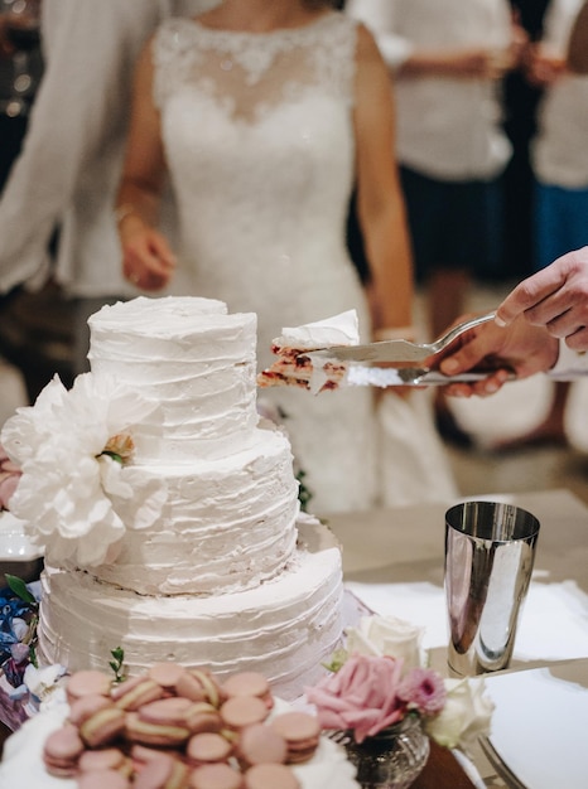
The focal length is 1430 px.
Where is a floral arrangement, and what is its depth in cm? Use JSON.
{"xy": [396, 688], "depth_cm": 112.5}
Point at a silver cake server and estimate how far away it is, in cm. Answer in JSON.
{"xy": [398, 347], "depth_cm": 142.4}
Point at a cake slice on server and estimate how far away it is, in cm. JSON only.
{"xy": [303, 357], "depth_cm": 140.6}
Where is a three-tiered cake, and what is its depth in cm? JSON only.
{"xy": [206, 517], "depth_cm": 125.8}
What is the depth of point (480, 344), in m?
1.604
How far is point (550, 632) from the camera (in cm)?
148.7
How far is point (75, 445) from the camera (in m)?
1.207
